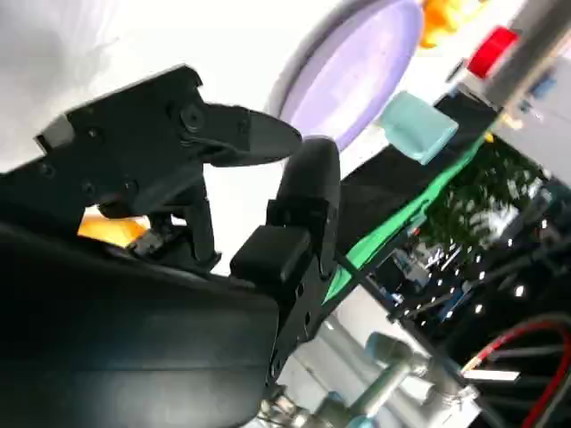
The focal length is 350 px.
- Tell me the distance from the viewpoint to the spot at pixel [434, 184].
[A] 3.4 ft [B] 6.7 ft
- A
- Can you measure the spot at pixel [434, 184] to the spot at pixel [488, 351]?
[A] 31.2 ft [B] 16.2 ft
- B
- Taking depth into account, what's the distance between the spot at pixel [458, 287] and the spot at pixel [1, 163]?
[A] 18.8 ft [B] 40.9 ft [C] 8.6 ft
- A
- Which of the spot at pixel [57, 61] and the spot at pixel [458, 287] is at the greater distance from the camera?
[A] the spot at pixel [57, 61] [B] the spot at pixel [458, 287]
- B
- Of the spot at pixel [563, 216] and the spot at pixel [1, 163], which one is farther from the camera?
[A] the spot at pixel [563, 216] [B] the spot at pixel [1, 163]
- A
- How far does the spot at pixel [492, 303] lie from the point of view of this shot?
[A] 16.2 ft [B] 26.7 ft [C] 44.1 ft [D] 9.8 ft
- A
- distance camera the spot at pixel [488, 351]
[A] 8.3 ft [B] 16.0 ft [C] 30.8 ft
- B
